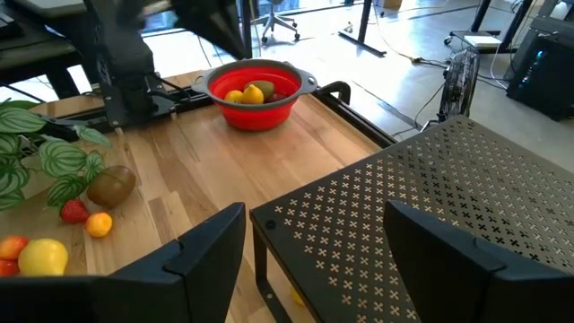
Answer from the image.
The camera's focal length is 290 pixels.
axial distance tip to the red strawberry near [74, 213]: 10.0 in
the small orange fruit near [99, 222] from fingertips, gripper axes: 10.7 in to the left, 6.3 in down, 9.4 in forward
fingertip aim correction toward the red strawberry near [74, 213]: 12.5 in to the left, 6.1 in down
